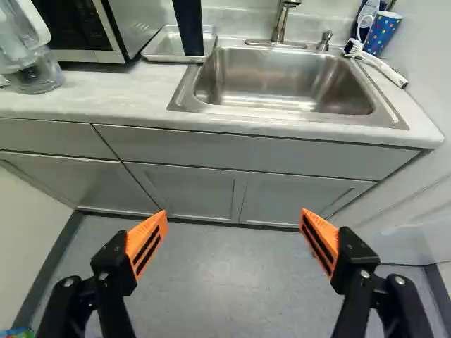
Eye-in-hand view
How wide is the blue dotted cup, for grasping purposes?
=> About 3.1 inches
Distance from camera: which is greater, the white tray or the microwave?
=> The white tray
